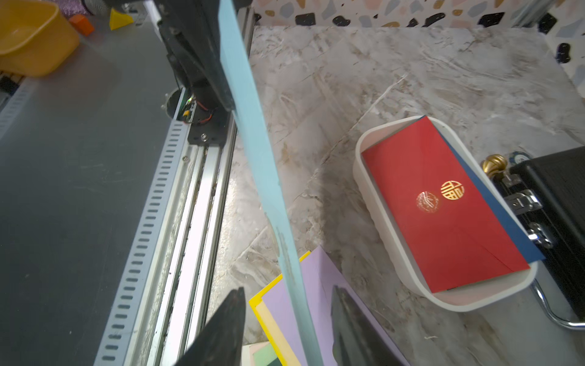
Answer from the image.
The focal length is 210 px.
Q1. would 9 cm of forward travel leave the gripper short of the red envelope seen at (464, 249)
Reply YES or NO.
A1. YES.

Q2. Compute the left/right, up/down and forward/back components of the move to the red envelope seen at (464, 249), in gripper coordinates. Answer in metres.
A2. 0.233 m right, 0.110 m down, 0.146 m forward.

